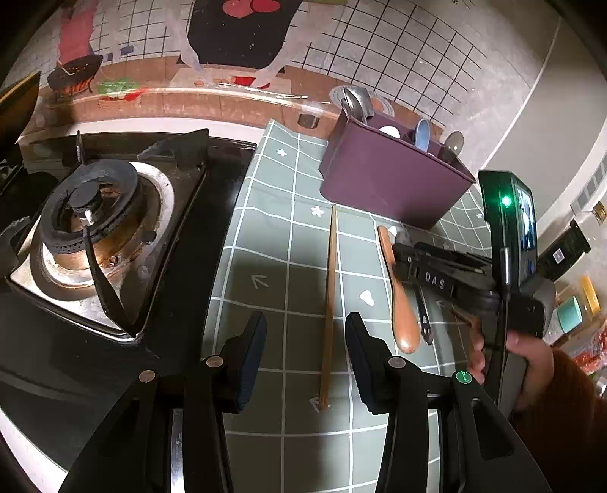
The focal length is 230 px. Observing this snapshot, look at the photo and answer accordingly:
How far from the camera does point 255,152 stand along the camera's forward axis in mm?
280

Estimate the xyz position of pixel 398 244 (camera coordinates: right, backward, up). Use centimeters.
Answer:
(10.7, -25.0, 1.4)

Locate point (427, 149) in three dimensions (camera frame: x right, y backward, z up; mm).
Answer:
(176, -274, 153)

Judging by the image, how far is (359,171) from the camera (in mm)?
237

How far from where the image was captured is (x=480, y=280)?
129 millimetres

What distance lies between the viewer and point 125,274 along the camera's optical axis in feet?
0.461

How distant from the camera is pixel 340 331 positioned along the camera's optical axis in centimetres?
18.0

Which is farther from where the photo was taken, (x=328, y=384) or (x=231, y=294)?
(x=231, y=294)

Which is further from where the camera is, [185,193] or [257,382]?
[185,193]

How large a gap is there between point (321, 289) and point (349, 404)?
9.9 cm

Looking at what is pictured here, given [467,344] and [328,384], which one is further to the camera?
[467,344]

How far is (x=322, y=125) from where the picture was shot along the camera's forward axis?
0.348m

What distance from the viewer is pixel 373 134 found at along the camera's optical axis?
197 millimetres

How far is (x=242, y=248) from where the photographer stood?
0.194 m

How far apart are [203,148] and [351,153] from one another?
15.7 centimetres

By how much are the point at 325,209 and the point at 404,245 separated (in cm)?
9.8

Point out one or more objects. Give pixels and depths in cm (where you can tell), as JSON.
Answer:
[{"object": "wooden spoon", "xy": [399, 295], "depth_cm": 21.3}, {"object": "purple utensil caddy", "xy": [391, 186], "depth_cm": 24.9}, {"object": "green checked mat", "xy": [272, 265], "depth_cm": 19.6}, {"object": "gas stove", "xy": [90, 212]}, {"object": "wooden chopstick", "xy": [328, 303], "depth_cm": 19.3}]

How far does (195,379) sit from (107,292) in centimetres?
8.9
